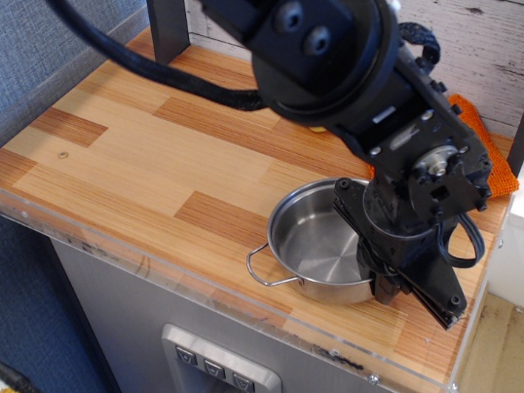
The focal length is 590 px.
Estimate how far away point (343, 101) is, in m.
0.173
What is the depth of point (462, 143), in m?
0.234
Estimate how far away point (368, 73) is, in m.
0.171
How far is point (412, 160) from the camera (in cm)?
22.9
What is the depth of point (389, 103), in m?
0.205
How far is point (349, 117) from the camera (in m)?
0.203
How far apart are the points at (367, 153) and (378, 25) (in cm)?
5.6
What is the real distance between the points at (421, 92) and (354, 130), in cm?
2.7
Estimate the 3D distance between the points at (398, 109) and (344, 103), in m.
0.046
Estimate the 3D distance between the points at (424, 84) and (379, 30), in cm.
4.1
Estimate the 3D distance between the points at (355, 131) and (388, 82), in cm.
2.4
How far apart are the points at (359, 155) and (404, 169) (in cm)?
2.7
